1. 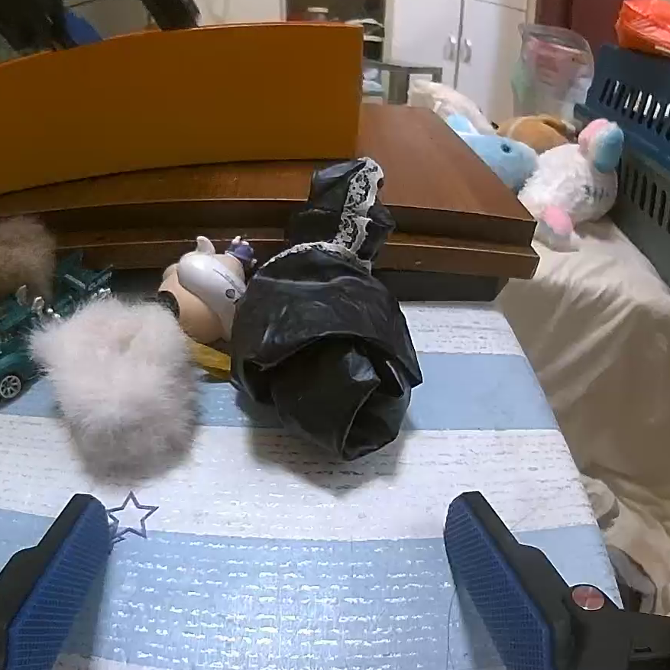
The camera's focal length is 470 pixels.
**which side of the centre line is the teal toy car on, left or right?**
left

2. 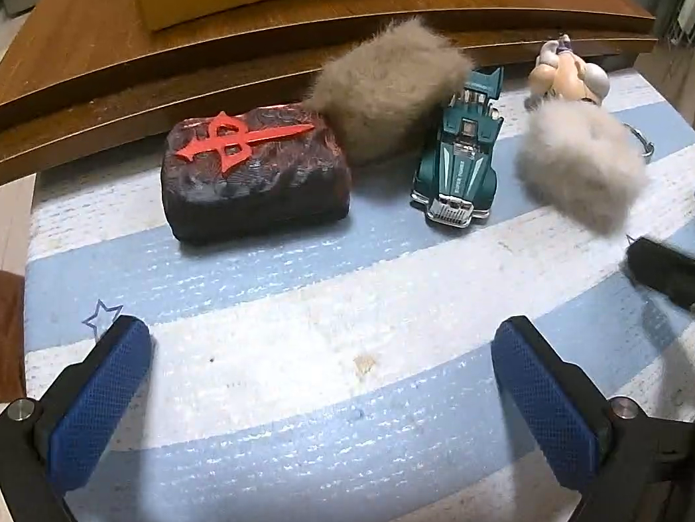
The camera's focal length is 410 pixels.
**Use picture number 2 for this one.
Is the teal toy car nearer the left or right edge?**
right

